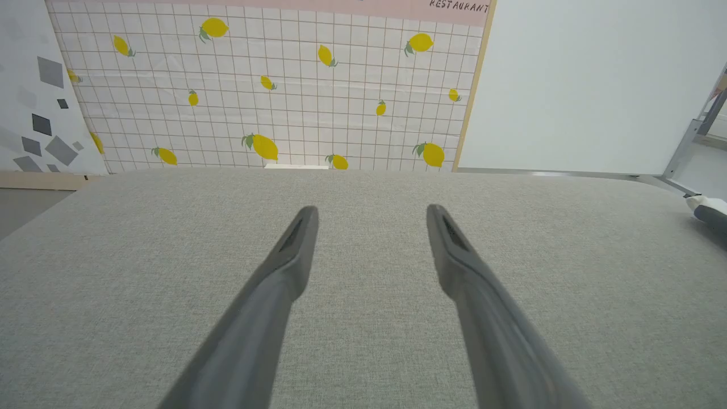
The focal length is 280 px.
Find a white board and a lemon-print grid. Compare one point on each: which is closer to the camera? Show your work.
White board: pixel (602, 69), depth ≈ 102.1 cm
Lemon-print grid: pixel (314, 114), depth ≈ 91.8 cm
Comparison: 91.8 < 102.1
Closer: lemon-print grid
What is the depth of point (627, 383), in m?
0.193
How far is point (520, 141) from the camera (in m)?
1.159
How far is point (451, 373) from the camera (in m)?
0.195
